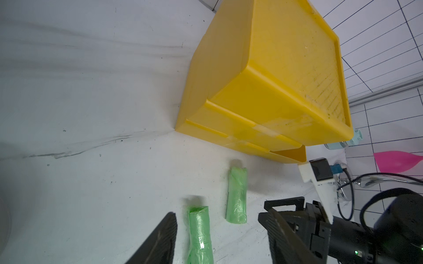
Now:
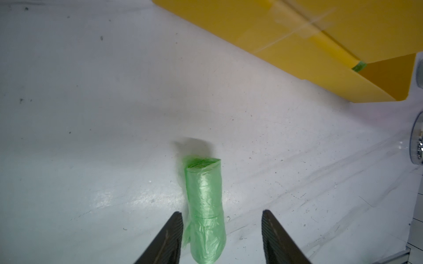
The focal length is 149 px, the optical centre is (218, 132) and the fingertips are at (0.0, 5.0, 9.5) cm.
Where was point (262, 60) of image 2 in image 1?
[227, 147]
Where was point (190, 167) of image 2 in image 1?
[191, 212]
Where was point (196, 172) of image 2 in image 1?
[196, 213]
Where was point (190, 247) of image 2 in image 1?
out of view
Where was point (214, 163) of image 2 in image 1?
[205, 208]
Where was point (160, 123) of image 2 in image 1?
[174, 188]
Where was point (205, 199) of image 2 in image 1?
[200, 230]
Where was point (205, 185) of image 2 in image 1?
[200, 221]
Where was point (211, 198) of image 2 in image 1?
[204, 229]
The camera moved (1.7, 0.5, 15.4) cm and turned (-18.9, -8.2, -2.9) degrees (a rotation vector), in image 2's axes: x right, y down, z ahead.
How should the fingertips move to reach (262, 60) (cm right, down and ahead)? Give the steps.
In image 1: (227, 147)
Lens distortion: small, but non-square pixels can throw off triangulation
Depth by eye ~ 19.1 cm
Right of the camera ~ 5.7 cm
Down from the camera ~ -8.7 cm
Offset = (right, down, depth) - fingertips = (5.7, -8.7, 19.1) - (0.0, 5.0, 9.5) = (5.7, -13.7, 9.6) cm
Between the fingers? no
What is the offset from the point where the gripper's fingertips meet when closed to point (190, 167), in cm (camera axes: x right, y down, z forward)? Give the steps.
In image 1: (191, 212)
Lens distortion: small
With the camera's turn undone = (191, 212) rotated by (18.9, 8.2, 2.9) degrees = (212, 155)
Shift in x = 212 - 190 = 22 px
Pixels from centre = 212 - 218 = -6 px
Depth = (focal length * move right - pixels from centre * move ahead) / shift = (149 * 1.7 - (-6) * 15.4) / 22 = (253.3 - (-92.4)) / 22 = 345.7 / 22 = 15.7 cm
Right of the camera ~ -3.0 cm
Down from the camera ~ 3.5 cm
Offset = (right, down, depth) - fingertips = (-3.0, 3.5, 15.7) - (0.0, 5.0, 9.5) = (-3.0, -1.5, 6.2) cm
Between the fingers? no
